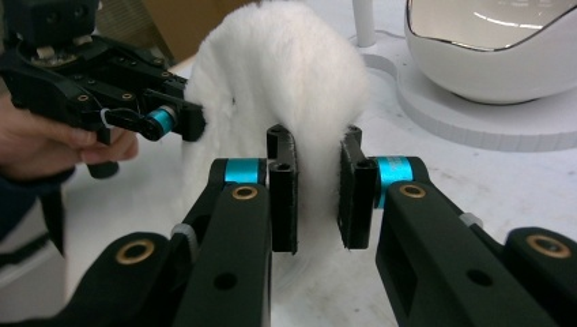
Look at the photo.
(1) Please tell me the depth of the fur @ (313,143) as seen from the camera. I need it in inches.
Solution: 4.1 in.
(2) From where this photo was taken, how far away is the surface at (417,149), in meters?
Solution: 0.223 m.
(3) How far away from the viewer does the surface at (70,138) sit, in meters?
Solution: 0.205 m.
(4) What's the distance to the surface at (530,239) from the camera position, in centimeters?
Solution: 6.0 cm.
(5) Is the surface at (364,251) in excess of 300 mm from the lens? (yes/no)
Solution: No.
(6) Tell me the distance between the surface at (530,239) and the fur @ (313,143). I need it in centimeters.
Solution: 6.4 cm.
